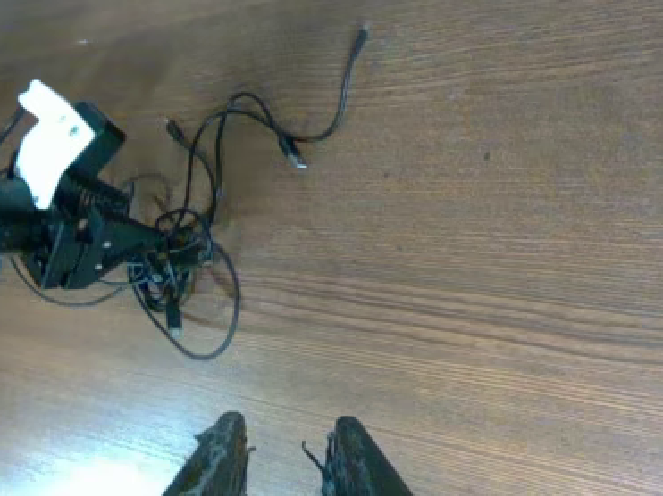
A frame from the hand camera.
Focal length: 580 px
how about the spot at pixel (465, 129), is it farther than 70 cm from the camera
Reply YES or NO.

NO

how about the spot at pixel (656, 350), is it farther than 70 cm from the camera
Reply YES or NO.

NO

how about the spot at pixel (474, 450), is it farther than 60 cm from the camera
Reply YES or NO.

NO

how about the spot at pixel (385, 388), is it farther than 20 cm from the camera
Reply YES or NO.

YES

